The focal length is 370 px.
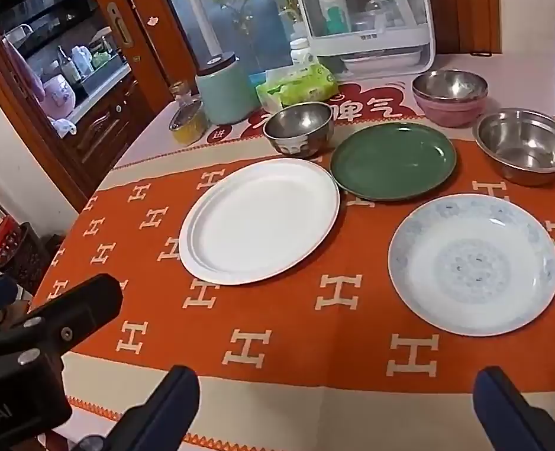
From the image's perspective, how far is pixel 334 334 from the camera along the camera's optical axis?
343mm

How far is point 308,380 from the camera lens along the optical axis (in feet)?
1.044

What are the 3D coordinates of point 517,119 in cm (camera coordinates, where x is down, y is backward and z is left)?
(-16.4, -41.9, -33.2)

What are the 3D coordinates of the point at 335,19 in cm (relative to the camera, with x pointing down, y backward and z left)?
(-42.8, -65.6, -10.1)

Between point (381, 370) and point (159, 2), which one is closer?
point (381, 370)

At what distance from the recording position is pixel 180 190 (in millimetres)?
628

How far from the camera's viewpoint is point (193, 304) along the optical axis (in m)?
0.435

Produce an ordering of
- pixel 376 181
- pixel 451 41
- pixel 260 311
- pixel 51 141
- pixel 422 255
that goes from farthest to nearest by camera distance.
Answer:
pixel 51 141, pixel 451 41, pixel 376 181, pixel 260 311, pixel 422 255

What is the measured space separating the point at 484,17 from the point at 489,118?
1.386 feet

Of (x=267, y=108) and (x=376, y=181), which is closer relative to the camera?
(x=376, y=181)

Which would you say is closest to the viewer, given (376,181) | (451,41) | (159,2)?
(376,181)

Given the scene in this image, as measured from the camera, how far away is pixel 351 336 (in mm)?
335

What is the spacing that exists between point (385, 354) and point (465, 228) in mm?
171

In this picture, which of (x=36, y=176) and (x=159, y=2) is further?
(x=36, y=176)

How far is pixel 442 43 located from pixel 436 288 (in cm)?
67.5

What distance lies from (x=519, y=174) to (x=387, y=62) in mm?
416

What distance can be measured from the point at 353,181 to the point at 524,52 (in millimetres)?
622

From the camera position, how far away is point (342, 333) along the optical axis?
1.117ft

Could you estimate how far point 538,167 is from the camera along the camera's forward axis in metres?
0.397

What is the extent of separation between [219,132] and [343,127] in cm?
27.1

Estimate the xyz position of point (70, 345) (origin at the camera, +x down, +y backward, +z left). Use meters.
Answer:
(0.038, -0.106, 0.074)

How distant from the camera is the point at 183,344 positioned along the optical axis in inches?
15.64

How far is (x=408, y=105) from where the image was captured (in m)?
0.595
